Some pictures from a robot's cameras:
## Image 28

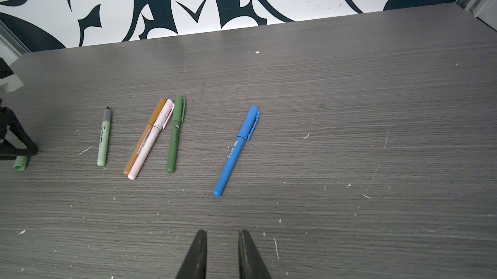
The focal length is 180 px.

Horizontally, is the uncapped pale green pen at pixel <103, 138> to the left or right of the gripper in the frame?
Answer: left
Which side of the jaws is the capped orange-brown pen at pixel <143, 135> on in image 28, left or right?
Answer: left
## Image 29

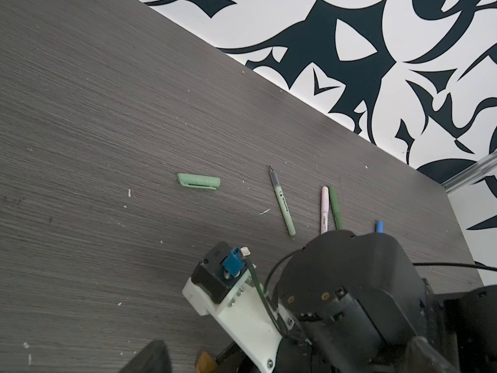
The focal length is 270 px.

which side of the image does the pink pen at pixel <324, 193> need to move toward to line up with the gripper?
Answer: left
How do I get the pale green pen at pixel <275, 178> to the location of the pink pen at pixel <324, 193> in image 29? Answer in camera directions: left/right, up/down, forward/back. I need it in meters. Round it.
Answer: right 0.09 meters, then down 0.02 meters, then forward 0.06 meters
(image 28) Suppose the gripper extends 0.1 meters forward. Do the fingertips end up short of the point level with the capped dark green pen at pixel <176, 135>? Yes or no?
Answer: yes
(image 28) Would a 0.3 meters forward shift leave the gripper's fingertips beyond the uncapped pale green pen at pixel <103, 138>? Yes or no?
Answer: yes
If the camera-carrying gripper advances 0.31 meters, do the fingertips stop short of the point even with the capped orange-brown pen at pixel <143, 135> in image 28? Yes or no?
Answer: no
